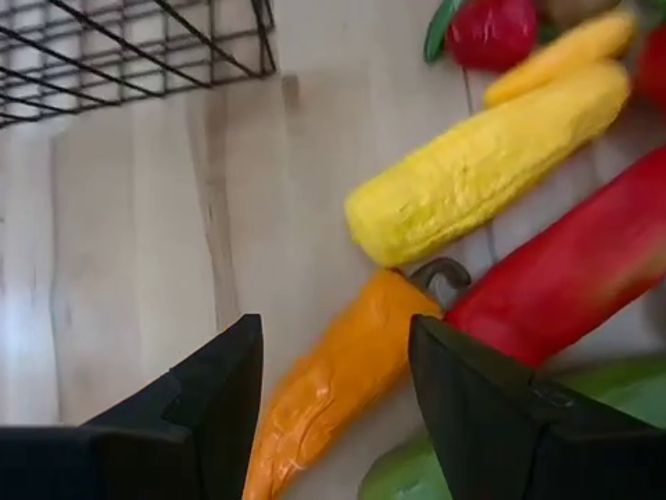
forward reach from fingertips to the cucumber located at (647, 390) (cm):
2
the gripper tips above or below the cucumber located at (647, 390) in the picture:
above
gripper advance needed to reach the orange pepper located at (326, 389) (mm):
47
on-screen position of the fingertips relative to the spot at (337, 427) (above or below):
above
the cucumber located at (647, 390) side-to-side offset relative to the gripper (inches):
4 right
